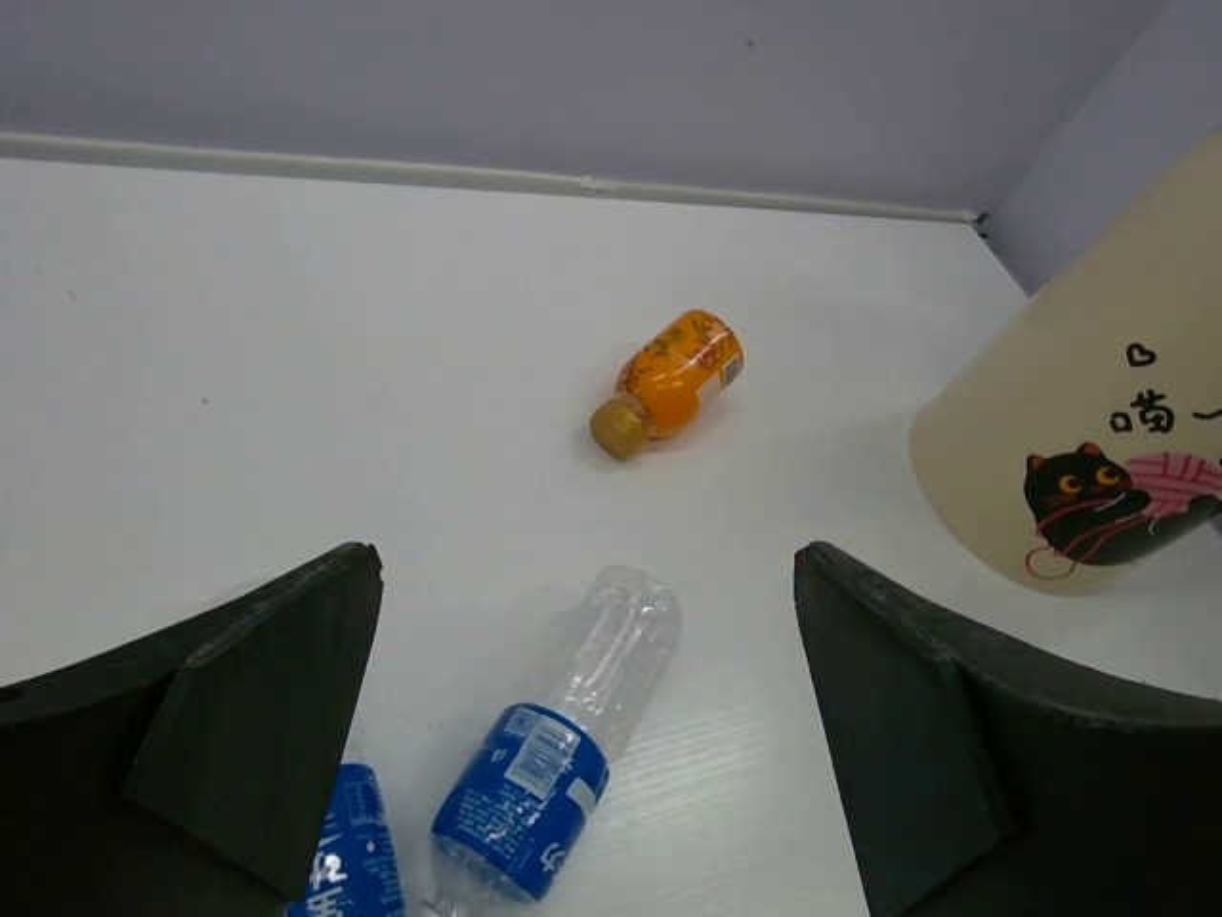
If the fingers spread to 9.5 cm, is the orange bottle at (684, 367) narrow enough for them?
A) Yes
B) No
A
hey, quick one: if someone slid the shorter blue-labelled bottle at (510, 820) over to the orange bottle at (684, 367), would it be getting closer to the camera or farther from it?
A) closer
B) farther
B
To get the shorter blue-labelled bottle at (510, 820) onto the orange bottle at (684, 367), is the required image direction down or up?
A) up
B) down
A
